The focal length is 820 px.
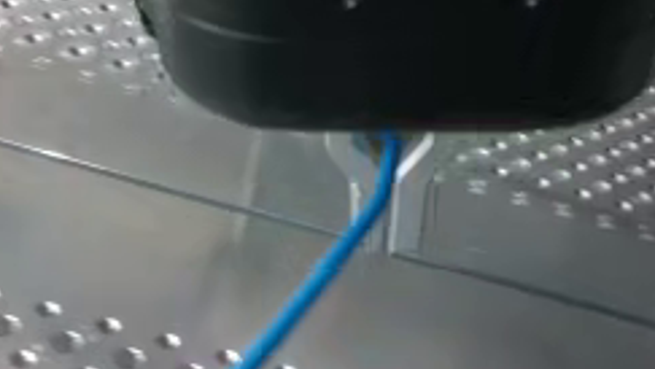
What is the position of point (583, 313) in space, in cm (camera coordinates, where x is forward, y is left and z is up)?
(32.8, -10.2, -5.2)

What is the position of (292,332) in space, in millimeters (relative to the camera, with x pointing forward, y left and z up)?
(286, 12, -52)

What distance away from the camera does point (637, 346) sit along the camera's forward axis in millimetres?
322

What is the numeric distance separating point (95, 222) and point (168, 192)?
0.105 feet

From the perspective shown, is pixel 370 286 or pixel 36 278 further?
pixel 370 286

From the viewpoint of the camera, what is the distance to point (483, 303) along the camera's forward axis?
0.32 metres

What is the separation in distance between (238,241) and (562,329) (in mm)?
130

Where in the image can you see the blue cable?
[284,324]

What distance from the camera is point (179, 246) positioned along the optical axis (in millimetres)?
302

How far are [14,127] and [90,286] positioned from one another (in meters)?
0.09

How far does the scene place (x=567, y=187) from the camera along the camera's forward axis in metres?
0.39

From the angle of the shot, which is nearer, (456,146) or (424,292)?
(424,292)

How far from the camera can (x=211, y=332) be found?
0.28 meters

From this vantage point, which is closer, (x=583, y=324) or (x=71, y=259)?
(x=71, y=259)

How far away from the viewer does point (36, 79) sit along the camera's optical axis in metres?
0.35

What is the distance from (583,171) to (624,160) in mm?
29

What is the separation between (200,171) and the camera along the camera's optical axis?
1.096ft

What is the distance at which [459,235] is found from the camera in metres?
0.34
